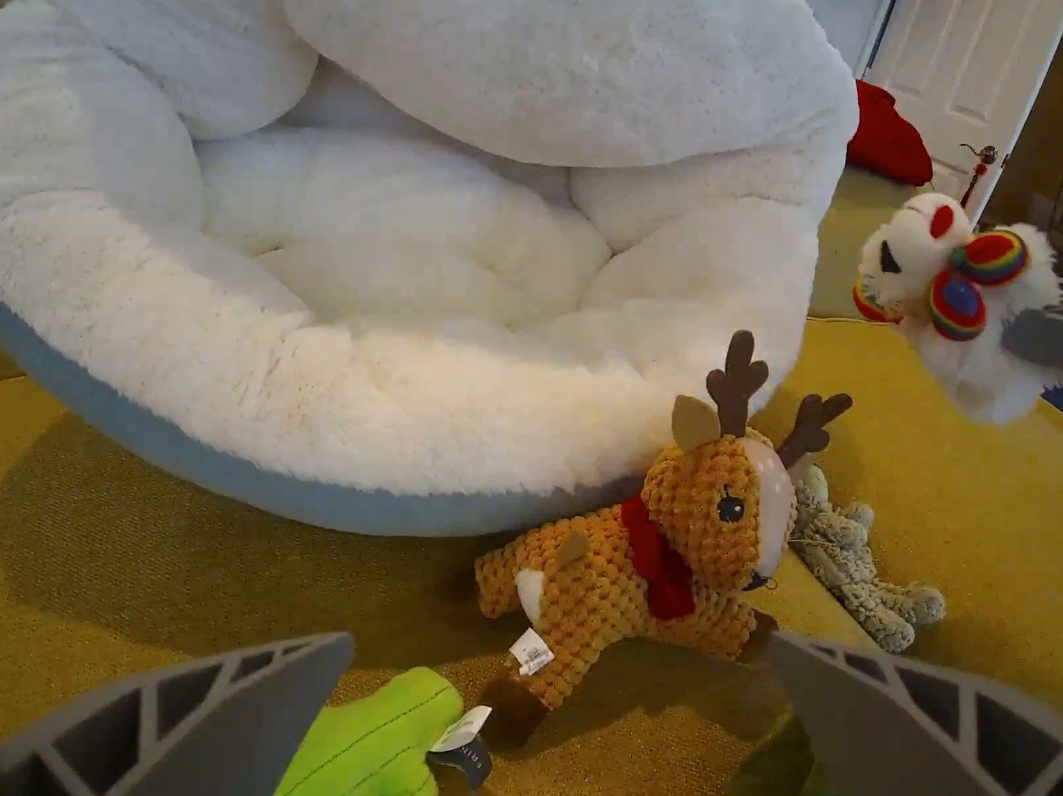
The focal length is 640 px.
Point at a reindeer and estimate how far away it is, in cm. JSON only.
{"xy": [663, 564], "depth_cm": 28.0}
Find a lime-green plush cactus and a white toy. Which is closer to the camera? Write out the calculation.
Lime-green plush cactus: pixel (357, 791), depth: about 21.1 cm
White toy: pixel (946, 281), depth: about 26.1 cm
Comparison: 21.1 < 26.1
Closer: lime-green plush cactus
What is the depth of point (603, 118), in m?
0.358
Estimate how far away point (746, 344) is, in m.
0.266
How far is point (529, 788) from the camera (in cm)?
25.1
